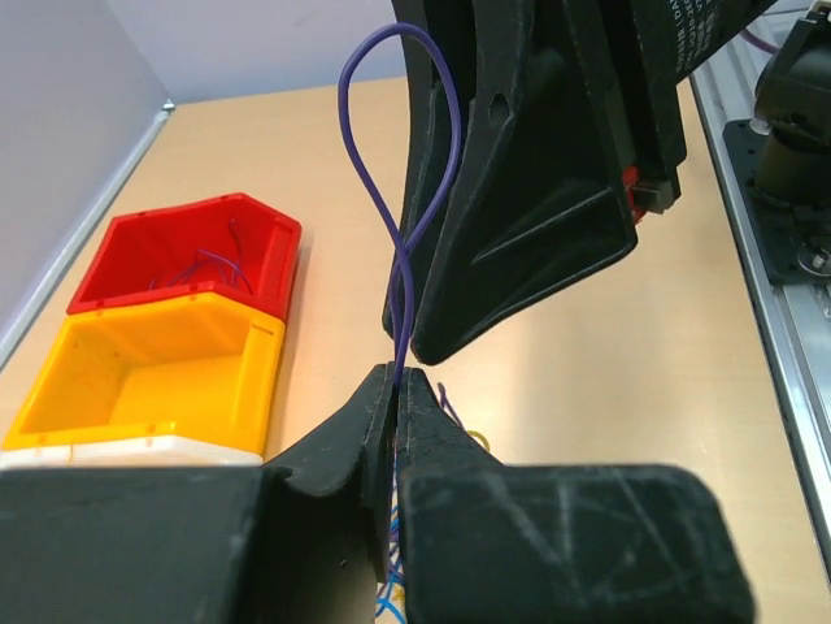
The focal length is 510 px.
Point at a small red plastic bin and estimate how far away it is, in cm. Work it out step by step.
Pixel: (229, 246)
Edges: (97, 251), (296, 259)
Size in the image = √((296 - 97)² + (259 - 251)²) = 199 px
Actual size ≈ 18.3 cm
Distance from the camera = focal length × actual size / size in the image = 510 × 18.3 / 199 = 46.9 cm
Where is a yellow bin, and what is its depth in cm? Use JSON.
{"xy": [183, 367], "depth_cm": 46.6}
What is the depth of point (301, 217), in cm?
55.6
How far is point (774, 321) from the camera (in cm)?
37.6
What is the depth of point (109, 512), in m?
0.032
